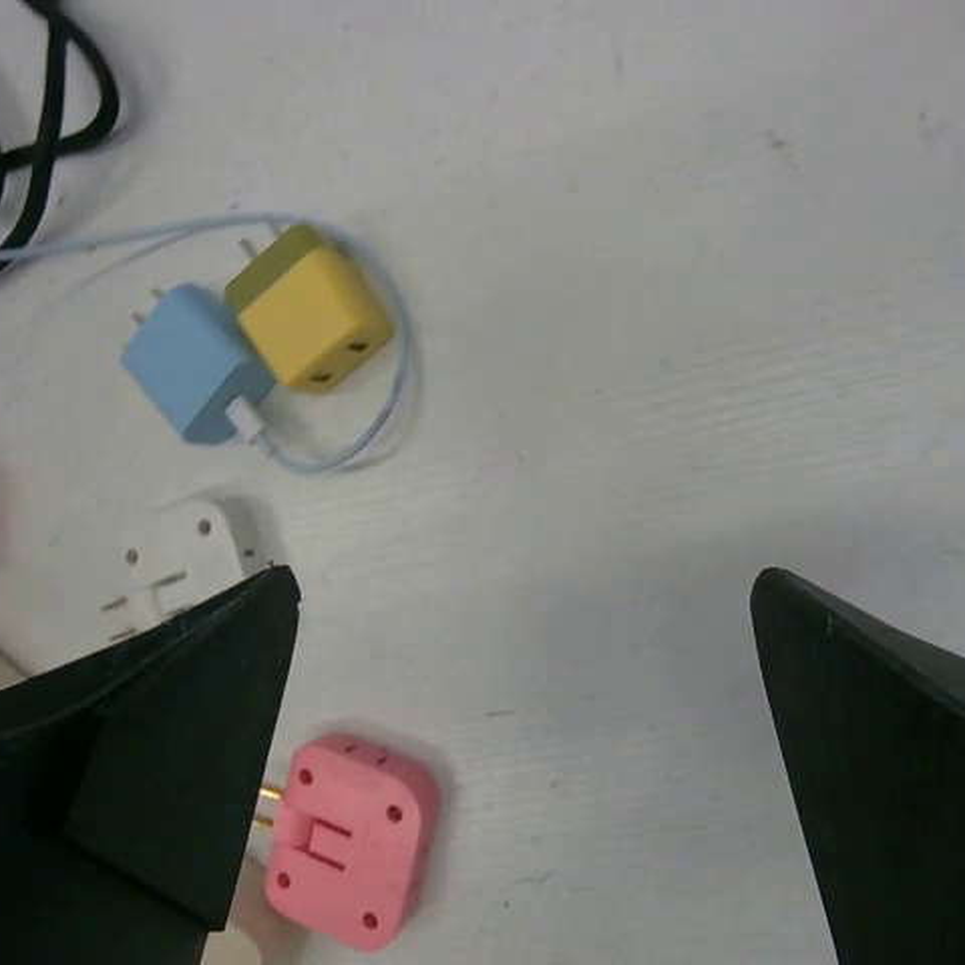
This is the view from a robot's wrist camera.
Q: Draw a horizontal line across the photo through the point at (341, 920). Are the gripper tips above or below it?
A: above
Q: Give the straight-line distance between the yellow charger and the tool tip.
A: 15.9 centimeters
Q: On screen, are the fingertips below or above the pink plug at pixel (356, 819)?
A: above
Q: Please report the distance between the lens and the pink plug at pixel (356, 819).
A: 27.0 centimeters
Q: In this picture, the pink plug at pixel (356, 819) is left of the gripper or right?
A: left
